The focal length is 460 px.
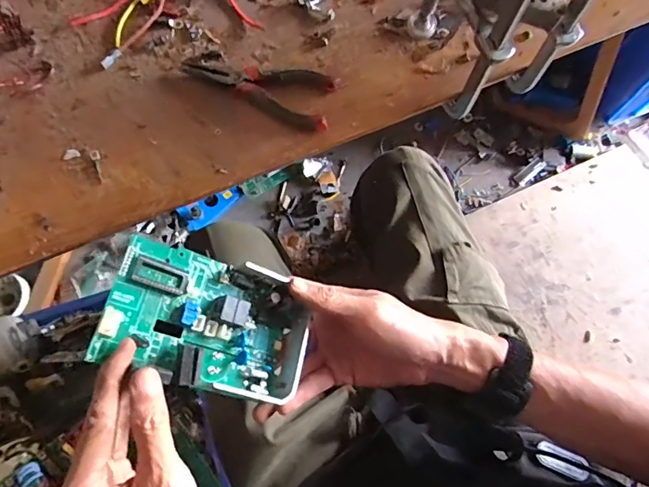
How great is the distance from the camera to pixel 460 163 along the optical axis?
4.059 feet

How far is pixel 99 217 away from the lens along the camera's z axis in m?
0.427

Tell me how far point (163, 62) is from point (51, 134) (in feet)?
0.429

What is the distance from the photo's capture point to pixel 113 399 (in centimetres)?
26.6

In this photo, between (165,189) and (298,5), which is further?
(298,5)

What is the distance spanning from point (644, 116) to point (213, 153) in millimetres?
1281

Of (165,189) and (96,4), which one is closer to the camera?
(165,189)

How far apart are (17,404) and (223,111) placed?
52.0cm

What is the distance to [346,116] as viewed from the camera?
1.476 ft

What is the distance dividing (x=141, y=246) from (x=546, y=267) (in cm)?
104.5

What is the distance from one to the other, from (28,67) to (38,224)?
171 millimetres

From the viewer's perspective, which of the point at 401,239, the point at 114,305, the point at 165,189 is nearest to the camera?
the point at 114,305

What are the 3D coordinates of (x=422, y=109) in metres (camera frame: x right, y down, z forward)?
(0.096, -0.132, 0.449)

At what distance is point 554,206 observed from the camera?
1.151 meters

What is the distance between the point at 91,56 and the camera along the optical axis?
0.471 metres

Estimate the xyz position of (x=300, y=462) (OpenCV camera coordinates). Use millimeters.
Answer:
(-25, 227, 474)

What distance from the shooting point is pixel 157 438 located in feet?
0.855

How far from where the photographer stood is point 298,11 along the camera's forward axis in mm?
479

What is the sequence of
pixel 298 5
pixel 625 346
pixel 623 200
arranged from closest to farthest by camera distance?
pixel 298 5, pixel 625 346, pixel 623 200

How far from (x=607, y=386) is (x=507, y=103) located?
1027 mm

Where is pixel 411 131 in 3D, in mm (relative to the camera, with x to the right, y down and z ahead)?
(240, -310, 1263)

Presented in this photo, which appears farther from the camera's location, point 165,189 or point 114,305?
point 165,189

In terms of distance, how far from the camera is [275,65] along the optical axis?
473mm
